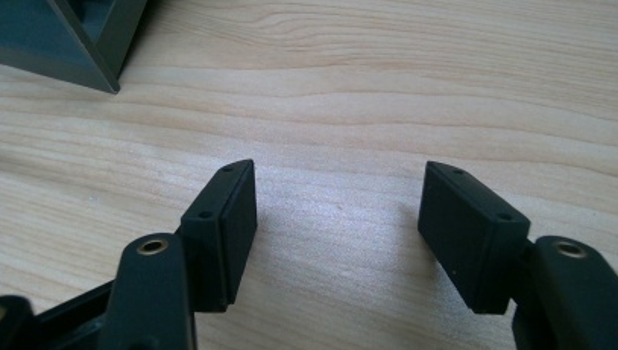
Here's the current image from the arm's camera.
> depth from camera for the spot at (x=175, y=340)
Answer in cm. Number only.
4.6
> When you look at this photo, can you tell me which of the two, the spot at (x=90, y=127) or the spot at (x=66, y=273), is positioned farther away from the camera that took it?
spot at (x=90, y=127)
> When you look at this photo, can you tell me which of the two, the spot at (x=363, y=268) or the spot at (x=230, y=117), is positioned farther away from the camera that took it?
spot at (x=230, y=117)
